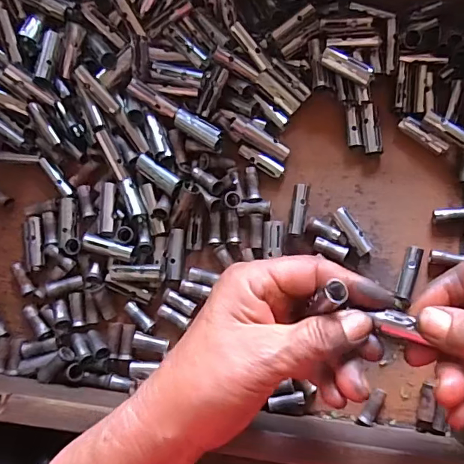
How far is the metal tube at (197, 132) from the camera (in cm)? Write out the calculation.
Edge pixels: (174, 115), (220, 142)
Real size: about 3.8 cm
Size in pixels = sqrt((220 - 174)^2 + (142 - 115)^2) = 53 px
Focal length: about 470 px
Depth = focal length * real size / size in pixels = 470 * 3.8 / 53 = 33.7 cm
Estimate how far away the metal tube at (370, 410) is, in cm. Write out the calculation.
Edge pixels: (383, 390), (362, 426)
Real size: about 2.8 cm
Size in pixels = sqrt((383 - 362)^2 + (426 - 390)^2) = 42 px
Depth = focal length * real size / size in pixels = 470 * 2.8 / 42 = 31.3 cm
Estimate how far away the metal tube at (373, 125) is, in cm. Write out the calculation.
Edge pixels: (368, 102), (373, 154)
Real size: about 3.8 cm
Size in pixels = sqrt((373 - 368)^2 + (154 - 102)^2) = 52 px
Depth = focal length * real size / size in pixels = 470 * 3.8 / 52 = 34.3 cm
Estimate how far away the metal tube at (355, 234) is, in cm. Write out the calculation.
Edge pixels: (336, 209), (368, 254)
Real size: about 4.0 cm
Size in pixels = sqrt((368 - 336)^2 + (254 - 209)^2) = 55 px
Depth = focal length * real size / size in pixels = 470 * 4.0 / 55 = 34.2 cm
